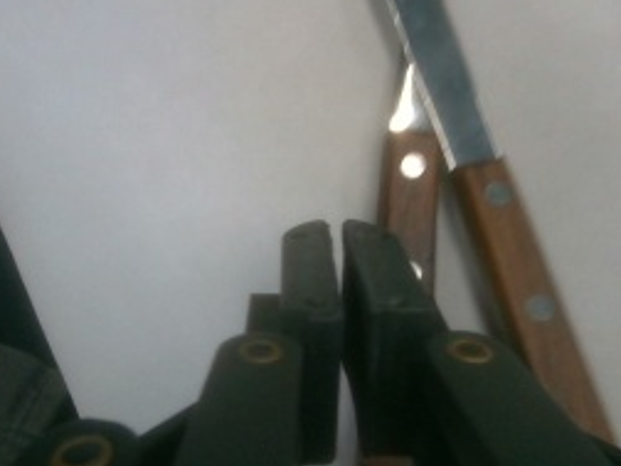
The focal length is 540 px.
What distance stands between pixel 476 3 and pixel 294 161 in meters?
0.07

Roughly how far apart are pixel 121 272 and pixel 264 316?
0.06 m

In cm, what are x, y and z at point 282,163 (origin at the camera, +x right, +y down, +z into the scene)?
(-0.8, -1.8, 13.9)

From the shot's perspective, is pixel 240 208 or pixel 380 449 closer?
pixel 380 449

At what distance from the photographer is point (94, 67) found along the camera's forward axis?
0.15 m

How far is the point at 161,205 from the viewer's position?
136 mm

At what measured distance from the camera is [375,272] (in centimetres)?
8.2

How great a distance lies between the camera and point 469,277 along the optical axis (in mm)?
134

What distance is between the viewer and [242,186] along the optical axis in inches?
5.42

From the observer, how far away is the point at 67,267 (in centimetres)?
13.1

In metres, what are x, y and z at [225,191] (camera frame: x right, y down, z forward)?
(-0.022, -0.011, 0.137)

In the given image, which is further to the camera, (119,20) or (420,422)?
(119,20)

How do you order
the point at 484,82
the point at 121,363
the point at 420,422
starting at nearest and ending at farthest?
the point at 420,422 < the point at 121,363 < the point at 484,82

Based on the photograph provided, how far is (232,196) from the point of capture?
137mm

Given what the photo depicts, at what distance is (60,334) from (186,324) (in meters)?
0.03

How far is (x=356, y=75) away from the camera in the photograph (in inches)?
5.75

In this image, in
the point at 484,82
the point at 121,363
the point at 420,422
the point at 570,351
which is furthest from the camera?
the point at 484,82

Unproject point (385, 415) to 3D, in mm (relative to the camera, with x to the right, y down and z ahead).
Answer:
(10, 26, 76)

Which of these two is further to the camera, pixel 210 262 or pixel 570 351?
pixel 210 262

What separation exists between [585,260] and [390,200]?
2.23 inches

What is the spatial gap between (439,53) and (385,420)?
9.9 centimetres

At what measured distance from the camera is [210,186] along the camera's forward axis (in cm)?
13.7

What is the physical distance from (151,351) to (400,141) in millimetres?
79
